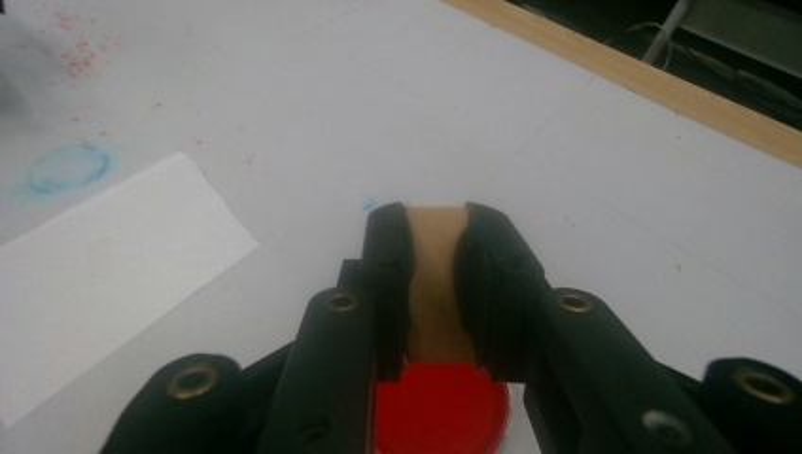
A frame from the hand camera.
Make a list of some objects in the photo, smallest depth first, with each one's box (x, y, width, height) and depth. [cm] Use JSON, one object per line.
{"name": "red round lid", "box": [376, 363, 133, 91], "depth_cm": 19.0}
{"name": "white paper sheet", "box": [0, 155, 257, 271], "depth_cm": 22.9}

